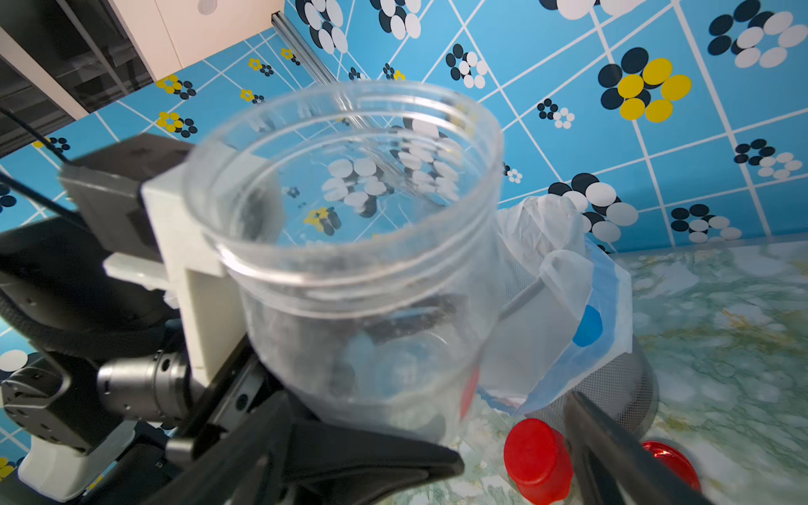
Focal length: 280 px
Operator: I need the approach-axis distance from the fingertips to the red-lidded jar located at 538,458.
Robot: That'd be 4.2in.
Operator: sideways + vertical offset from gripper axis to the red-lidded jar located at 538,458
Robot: Shift 4.8in to the right and 8.9in down.
